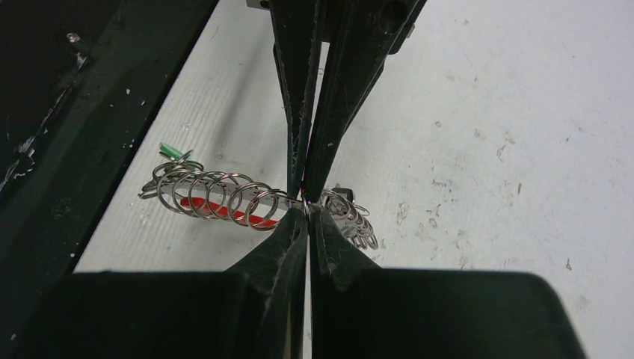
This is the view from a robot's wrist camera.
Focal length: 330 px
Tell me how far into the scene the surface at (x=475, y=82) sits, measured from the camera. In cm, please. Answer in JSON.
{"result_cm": 35.1}
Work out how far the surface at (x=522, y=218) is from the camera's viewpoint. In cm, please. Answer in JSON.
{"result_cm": 32.9}
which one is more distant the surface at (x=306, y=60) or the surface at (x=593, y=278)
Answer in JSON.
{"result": "surface at (x=593, y=278)"}
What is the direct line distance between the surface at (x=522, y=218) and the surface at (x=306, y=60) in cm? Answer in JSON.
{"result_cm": 31.9}
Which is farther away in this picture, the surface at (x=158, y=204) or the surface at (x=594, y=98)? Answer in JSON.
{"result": "surface at (x=594, y=98)"}
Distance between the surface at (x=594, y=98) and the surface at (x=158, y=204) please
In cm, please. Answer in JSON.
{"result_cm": 50.0}
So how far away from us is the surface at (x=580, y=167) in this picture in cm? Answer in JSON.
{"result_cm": 36.4}
